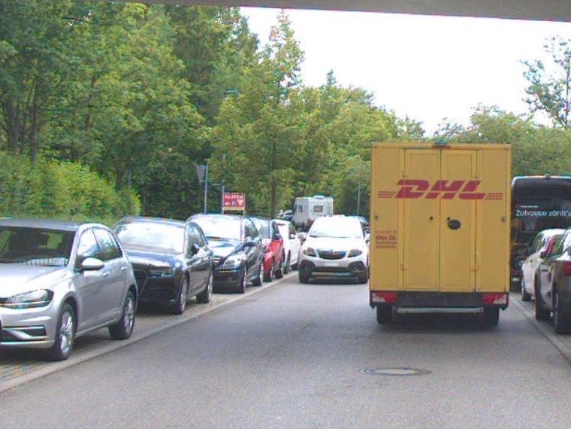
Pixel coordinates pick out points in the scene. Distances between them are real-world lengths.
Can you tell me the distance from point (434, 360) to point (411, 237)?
12.1 ft

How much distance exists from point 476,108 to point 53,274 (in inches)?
1624

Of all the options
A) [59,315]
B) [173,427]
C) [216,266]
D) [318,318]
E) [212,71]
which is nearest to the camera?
[173,427]

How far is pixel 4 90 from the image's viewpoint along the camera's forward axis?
28540 millimetres

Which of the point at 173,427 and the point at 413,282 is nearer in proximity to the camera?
the point at 173,427

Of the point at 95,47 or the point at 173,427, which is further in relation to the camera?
the point at 95,47

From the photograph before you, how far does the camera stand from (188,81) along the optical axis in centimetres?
6086

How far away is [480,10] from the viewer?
20283 millimetres

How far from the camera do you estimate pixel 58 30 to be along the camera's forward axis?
1185 inches

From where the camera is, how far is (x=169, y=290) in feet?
65.4

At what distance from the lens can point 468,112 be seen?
53.2 metres

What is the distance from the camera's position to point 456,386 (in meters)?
11.7

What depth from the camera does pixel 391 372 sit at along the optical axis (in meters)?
12.9

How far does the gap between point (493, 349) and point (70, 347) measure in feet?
17.1

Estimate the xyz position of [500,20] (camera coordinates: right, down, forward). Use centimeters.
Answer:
(372, -322, 2088)

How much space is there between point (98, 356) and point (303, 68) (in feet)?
92.6

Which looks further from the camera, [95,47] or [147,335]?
[95,47]

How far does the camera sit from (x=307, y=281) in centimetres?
3192

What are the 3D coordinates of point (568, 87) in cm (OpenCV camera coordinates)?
(1838, -791, 7771)

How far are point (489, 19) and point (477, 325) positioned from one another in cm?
525

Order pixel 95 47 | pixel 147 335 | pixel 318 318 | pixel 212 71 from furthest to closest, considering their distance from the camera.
pixel 212 71 > pixel 95 47 > pixel 318 318 > pixel 147 335

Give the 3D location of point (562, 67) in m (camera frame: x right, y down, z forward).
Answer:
(18.03, -9.18, 77.91)

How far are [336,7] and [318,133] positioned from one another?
69.2 ft
